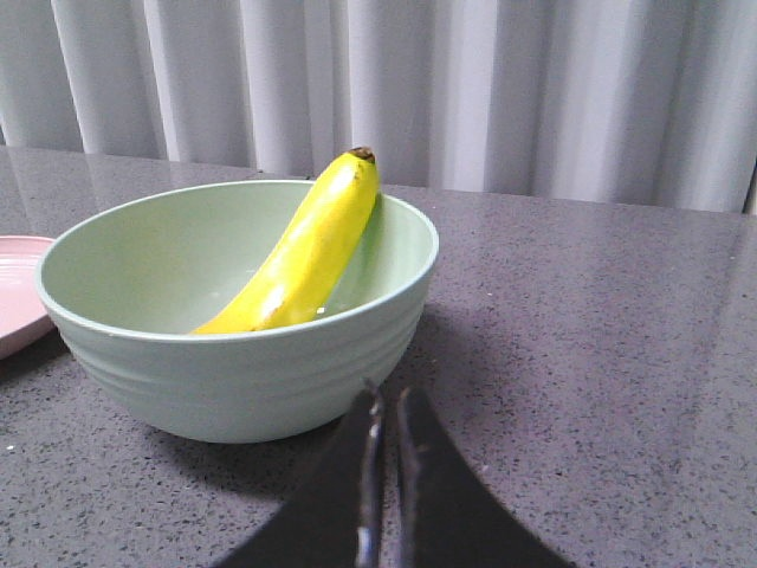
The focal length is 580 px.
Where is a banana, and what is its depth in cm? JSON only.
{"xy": [296, 281], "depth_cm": 33.4}
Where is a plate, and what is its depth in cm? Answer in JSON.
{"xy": [17, 269], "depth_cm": 46.7}
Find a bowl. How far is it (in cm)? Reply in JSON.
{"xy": [140, 272], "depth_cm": 34.9}
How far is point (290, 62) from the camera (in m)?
0.71
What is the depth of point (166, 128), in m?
0.78
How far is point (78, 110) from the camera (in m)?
0.81
